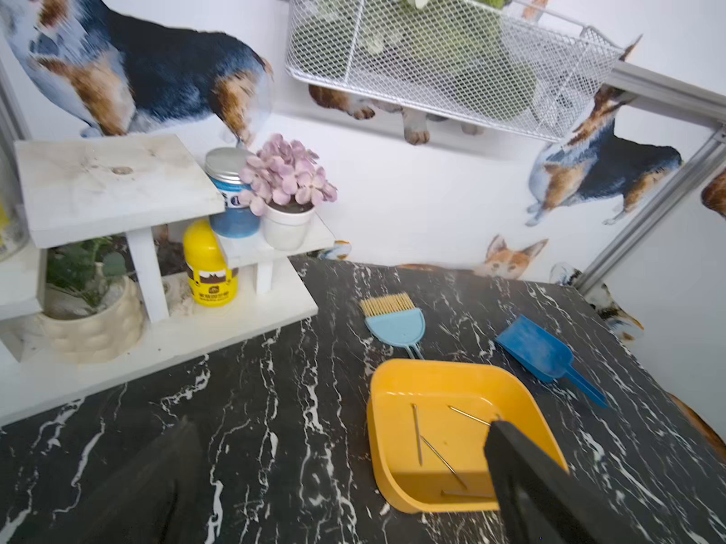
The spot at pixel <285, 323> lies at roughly nineteen inches from the camera.
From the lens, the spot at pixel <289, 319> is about nineteen inches away.
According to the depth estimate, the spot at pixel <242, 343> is seventeen inches from the camera.
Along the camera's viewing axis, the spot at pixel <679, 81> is twenty-two inches out.
